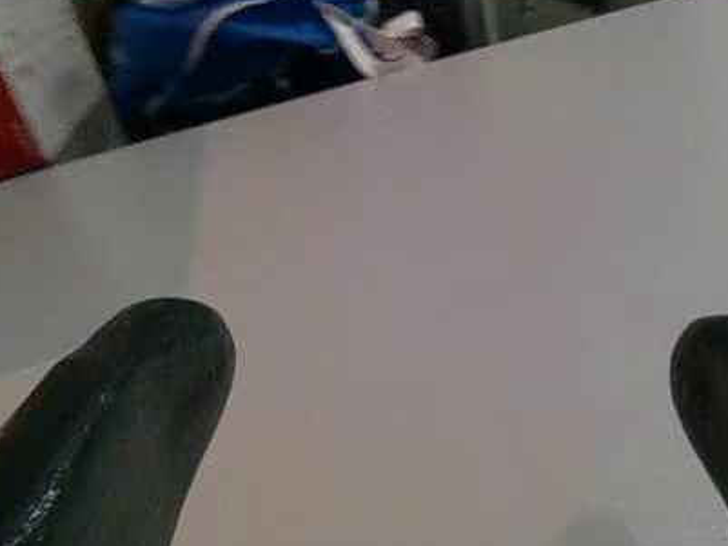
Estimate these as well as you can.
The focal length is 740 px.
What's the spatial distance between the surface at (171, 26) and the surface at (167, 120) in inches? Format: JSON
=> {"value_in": 4.3}
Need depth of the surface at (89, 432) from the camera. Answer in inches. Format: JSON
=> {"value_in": 2.7}
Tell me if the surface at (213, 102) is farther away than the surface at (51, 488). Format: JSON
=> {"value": true}
